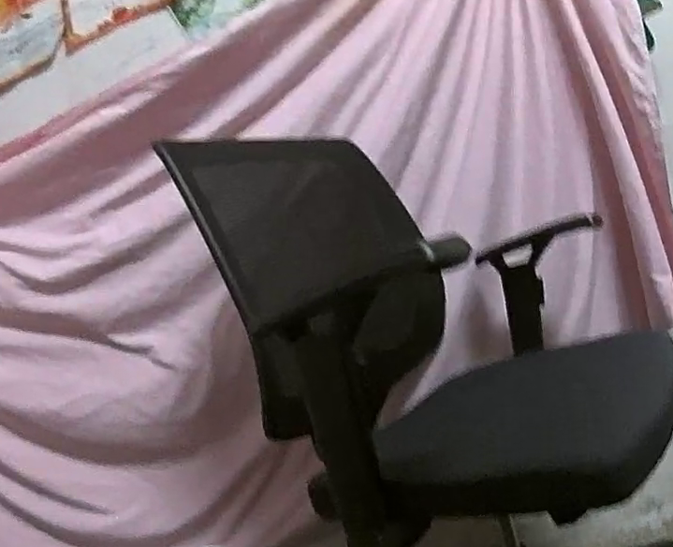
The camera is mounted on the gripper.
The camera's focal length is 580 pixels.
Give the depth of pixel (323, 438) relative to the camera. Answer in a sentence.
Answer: The range from the camera to pixel (323, 438) is 543 millimeters.
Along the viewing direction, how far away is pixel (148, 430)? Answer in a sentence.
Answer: Measured from the camera, pixel (148, 430) is 1045 millimeters away.
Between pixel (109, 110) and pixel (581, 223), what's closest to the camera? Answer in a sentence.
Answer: Between pixel (109, 110) and pixel (581, 223), the one more in the foreground is pixel (581, 223).
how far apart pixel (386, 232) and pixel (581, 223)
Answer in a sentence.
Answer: The segment joining pixel (386, 232) and pixel (581, 223) has a length of 318 millimeters.
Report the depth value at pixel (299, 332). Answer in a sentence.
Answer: From where the picture was taken, pixel (299, 332) is about 557 millimeters away.
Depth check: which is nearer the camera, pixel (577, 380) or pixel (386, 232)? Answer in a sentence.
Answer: Depth-wise, of pixel (577, 380) and pixel (386, 232), the nearer is pixel (577, 380).
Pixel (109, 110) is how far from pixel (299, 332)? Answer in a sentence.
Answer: Pixel (299, 332) and pixel (109, 110) are 760 millimeters apart.
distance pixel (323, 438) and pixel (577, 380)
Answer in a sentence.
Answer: From pixel (323, 438) to pixel (577, 380) it is 323 millimeters.
